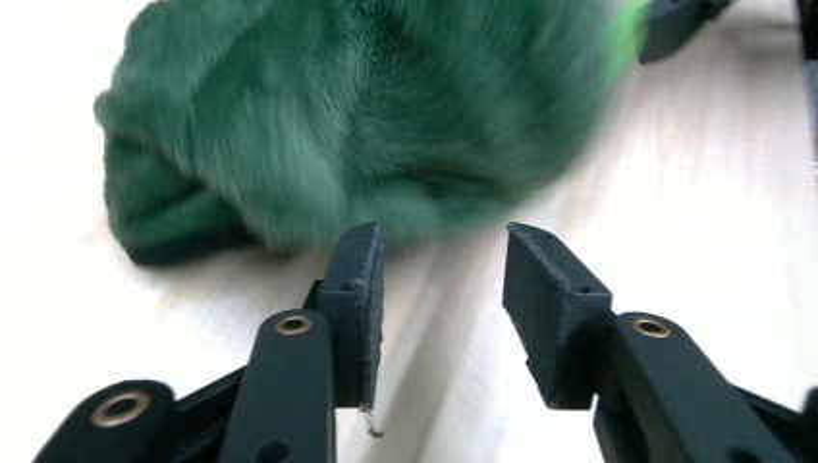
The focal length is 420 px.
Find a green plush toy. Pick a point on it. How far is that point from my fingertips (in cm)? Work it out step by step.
Where the fingertips would meet: pixel (444, 259), depth ≈ 11.4 cm
Green plush toy: pixel (305, 118), depth ≈ 12.9 cm
Ahead = object depth − fingertip depth = 12.9 − 11.4 = 1.5 cm
Right of the fingertips ≈ -4.1 cm
Down from the fingertips ≈ -4.2 cm
Straight-line distance = √(ahead² + right² + down²) = √(1.5² + (-4.1)² + (-4.2)²) = 6.1 cm
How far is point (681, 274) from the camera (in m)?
0.160
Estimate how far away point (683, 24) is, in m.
0.139
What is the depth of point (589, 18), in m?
0.113
